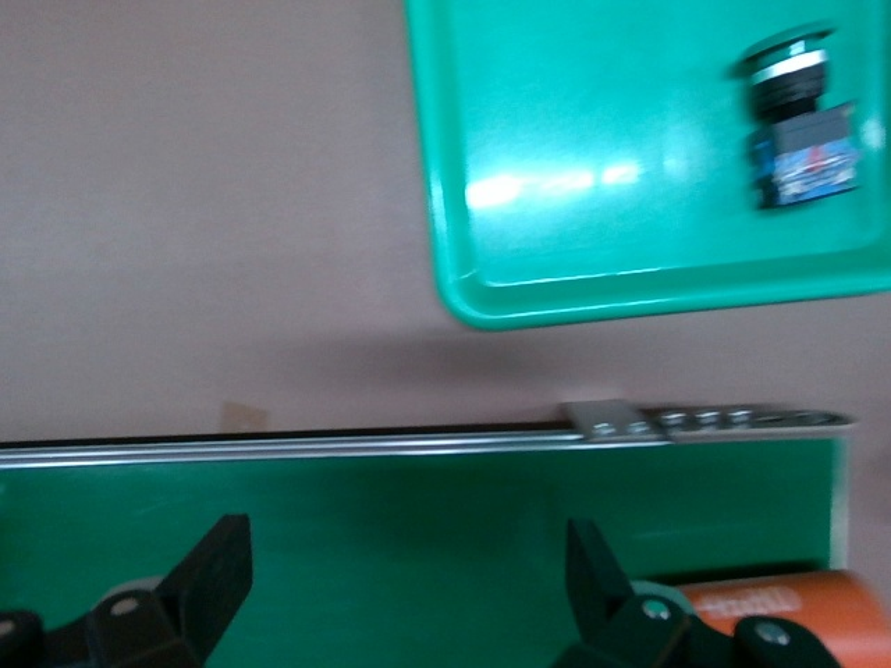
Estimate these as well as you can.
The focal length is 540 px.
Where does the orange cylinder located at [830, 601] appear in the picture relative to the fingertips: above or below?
below
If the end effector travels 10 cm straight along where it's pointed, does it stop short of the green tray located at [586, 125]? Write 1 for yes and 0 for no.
1
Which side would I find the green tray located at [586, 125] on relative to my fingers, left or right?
right
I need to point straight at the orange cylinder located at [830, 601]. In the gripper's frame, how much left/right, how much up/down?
16.8 cm right and 5.6 cm down
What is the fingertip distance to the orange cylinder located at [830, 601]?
approx. 18.4 cm
